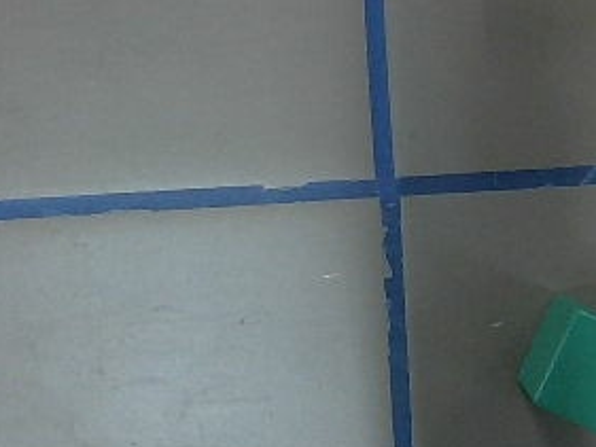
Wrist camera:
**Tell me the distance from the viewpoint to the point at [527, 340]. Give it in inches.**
19.7 in

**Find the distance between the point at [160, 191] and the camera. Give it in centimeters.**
50.3 cm

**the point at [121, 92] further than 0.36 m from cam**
yes

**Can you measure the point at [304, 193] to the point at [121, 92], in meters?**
0.105 m

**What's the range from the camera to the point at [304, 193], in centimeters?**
50.0 cm

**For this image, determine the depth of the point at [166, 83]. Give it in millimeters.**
498 mm

